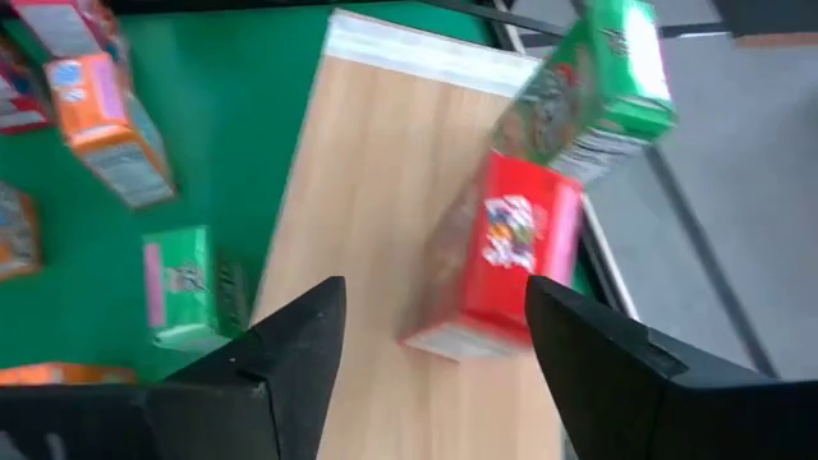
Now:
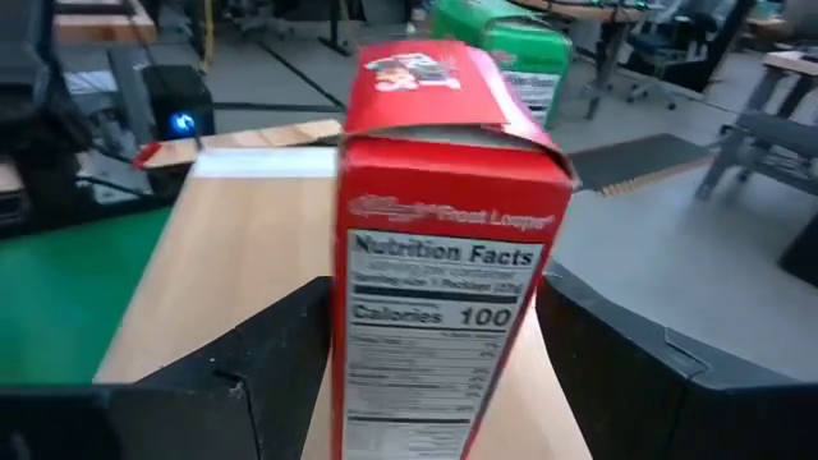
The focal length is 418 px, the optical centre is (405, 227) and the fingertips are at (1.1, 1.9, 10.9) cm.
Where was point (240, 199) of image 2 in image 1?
[363, 94]
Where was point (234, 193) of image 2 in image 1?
[359, 84]
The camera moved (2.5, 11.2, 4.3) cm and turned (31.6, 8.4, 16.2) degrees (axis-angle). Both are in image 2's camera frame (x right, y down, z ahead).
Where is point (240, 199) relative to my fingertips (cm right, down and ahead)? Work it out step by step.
Match in image 1: (363, 94)
Lens distortion: small
Corrected for the turn = (363, 94) rotated by (-31.6, -8.4, -16.2) degrees = (297, 354)
Disparity in y = 354 − 199 = 155 px
Pixels from centre = 354 − 227 = 127 px
Depth = (focal length × move down − pixels from centre × move ahead) ÷ disparity = (418 × 11.2 − 127 × 4.3) ÷ 155 = (4681.6 − 546.1) ÷ 155 = 4135.5 ÷ 155 = 26.7 cm
Right of the camera = (x − centre x) × depth ÷ focal length = (240 − 405) × 26.7 ÷ 418 = -10.5 cm
Down from the camera = (y − centre y) × depth ÷ focal length = (199 − 227) × 26.7 ÷ 418 = -1.8 cm
Offset = (right, down, depth) − fingertips = (-10.5, -1.8, 26.7) − (1.1, 1.9, 10.9) = (-11.6, -3.7, 15.8) cm
Between the fingers? no
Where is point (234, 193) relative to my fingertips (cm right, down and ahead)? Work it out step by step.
Match in image 1: (359, 84)
Lens distortion: small
Corrected for the turn = (359, 84) rotated by (-31.6, -8.4, -16.2) degrees = (291, 346)
Disparity in y = 346 − 193 = 153 px
Pixels from centre = 346 − 227 = 119 px
Depth = (focal length × move down − pixels from centre × move ahead) ÷ disparity = (418 × 11.2 − 119 × 4.3) ÷ 153 = (4681.6 − 511.7) ÷ 153 = 4169.9 ÷ 153 = 27.3 cm
Right of the camera = (x − centre x) × depth ÷ focal length = (234 − 405) × 27.3 ÷ 418 = -11.2 cm
Down from the camera = (y − centre y) × depth ÷ focal length = (193 − 227) × 27.3 ÷ 418 = -2.2 cm
Offset = (right, down, depth) − fingertips = (-11.2, -2.2, 27.3) − (1.1, 1.9, 10.9) = (-12.3, -4.1, 16.4) cm
Between the fingers? no
